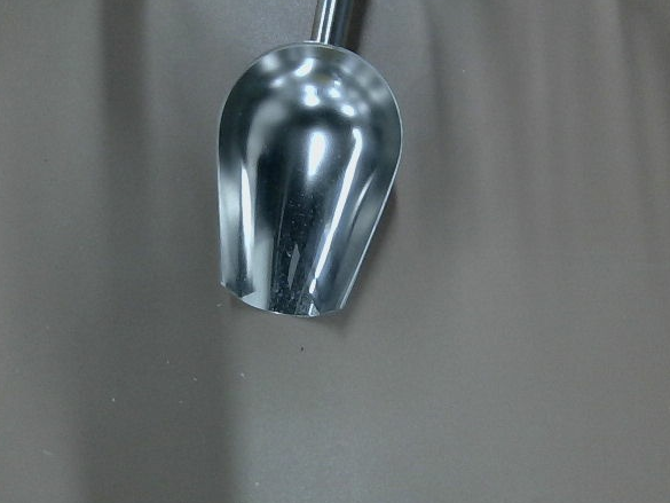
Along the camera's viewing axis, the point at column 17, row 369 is 30.5 centimeters out.
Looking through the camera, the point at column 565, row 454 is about 31.7 centimeters away.
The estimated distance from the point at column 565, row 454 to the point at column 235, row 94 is 28.1 centimeters.
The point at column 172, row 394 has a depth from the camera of 30.8 centimeters.
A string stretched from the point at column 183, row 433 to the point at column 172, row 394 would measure 2.4 centimeters.
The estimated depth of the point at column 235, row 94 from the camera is 27.4 centimeters.
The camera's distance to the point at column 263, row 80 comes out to 27.5 centimeters.
